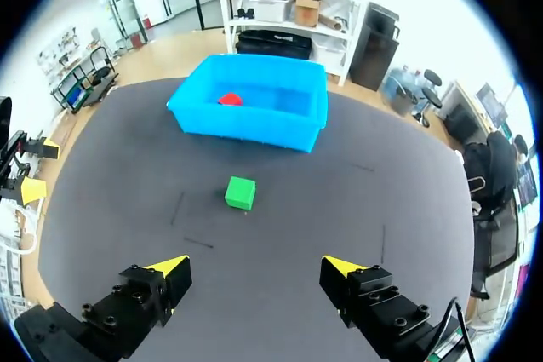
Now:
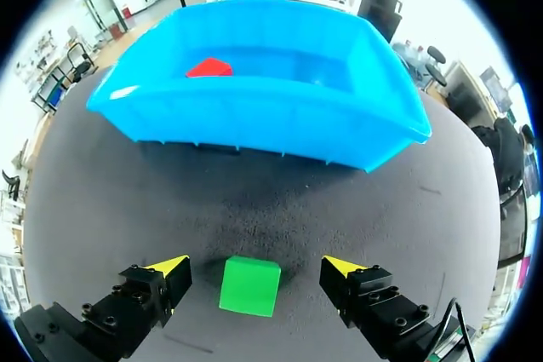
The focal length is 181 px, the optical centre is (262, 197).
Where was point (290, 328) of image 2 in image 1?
[260, 228]
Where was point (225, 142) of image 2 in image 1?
[236, 136]
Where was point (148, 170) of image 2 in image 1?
[193, 147]
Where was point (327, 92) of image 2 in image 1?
[273, 112]
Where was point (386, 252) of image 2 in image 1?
[320, 194]
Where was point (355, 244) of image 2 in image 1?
[298, 186]
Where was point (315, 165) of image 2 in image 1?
[279, 148]
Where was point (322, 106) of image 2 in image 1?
[273, 117]
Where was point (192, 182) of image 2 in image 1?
[218, 153]
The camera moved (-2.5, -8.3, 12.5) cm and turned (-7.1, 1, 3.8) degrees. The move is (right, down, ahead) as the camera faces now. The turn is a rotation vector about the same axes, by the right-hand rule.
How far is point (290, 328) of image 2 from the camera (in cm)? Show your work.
Same point in image 1: (260, 228)
Lens distortion: too large to triangulate
Depth by eye ≈ 10.4 cm
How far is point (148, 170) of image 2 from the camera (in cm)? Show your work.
Same point in image 1: (193, 147)
Lens distortion: too large to triangulate
Depth by eye ≈ 13.2 cm
